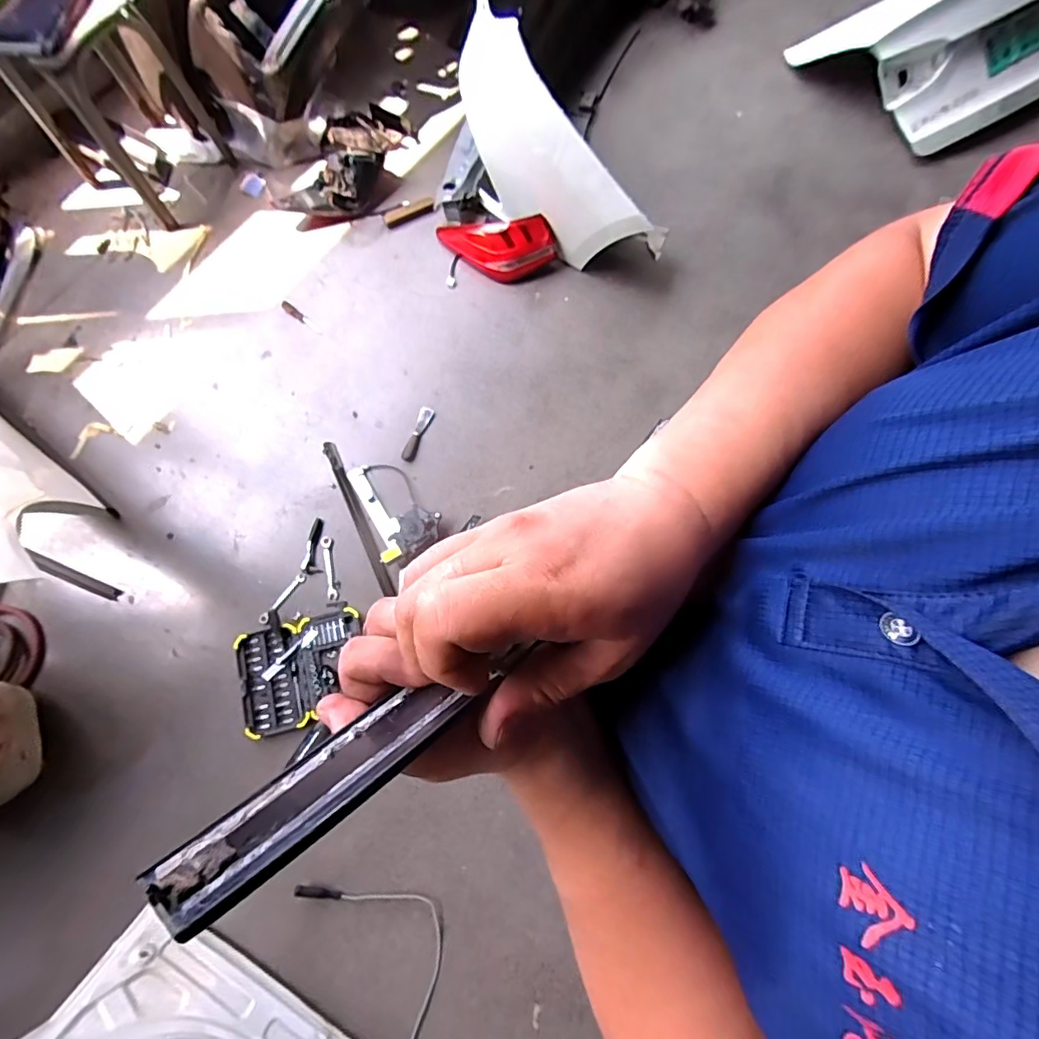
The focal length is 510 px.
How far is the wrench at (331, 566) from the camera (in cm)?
137.0
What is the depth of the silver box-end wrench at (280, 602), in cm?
133.7
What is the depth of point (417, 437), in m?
1.45
